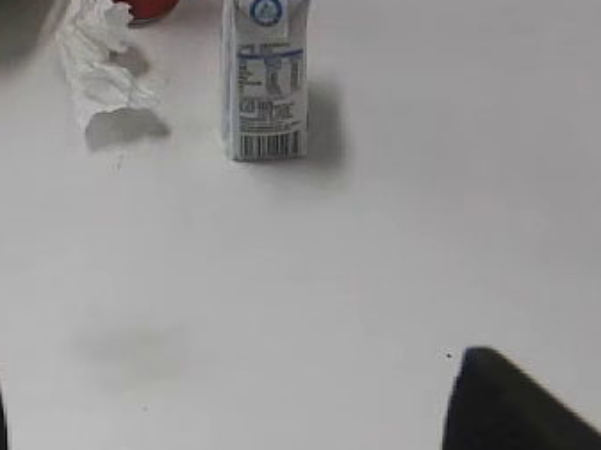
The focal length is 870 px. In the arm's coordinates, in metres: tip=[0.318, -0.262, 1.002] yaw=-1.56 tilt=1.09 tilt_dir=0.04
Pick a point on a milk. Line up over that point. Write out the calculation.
Milk: pixel (264, 41)
Where the gripper would land: below the picture
Gap right in the picture: about 0.012 m
Gap up in the picture: about 0.260 m
Picture right, in the arm's axes = (cos(yaw), sin(yaw)) = (cos(-1.56), sin(-1.56)) = (0.011, -1.000)
Picture up, in the arm's axes = (-sin(yaw), cos(yaw)) = (1.000, 0.011)
Move = gap right * picture right + gap up * picture up = 0.012 * (0.011, -1.000) + 0.260 * (1.000, 0.011) = (0.260, -0.009) m
New position = tip + move = (0.318, -0.262) + (0.260, -0.009) = (0.578, -0.271) m
Length of the move = sqrt(0.260^2 + (-0.009)^2) = 0.260 m
Lined up already (within 0.02 m)? 0.260 >= 0.02, so no
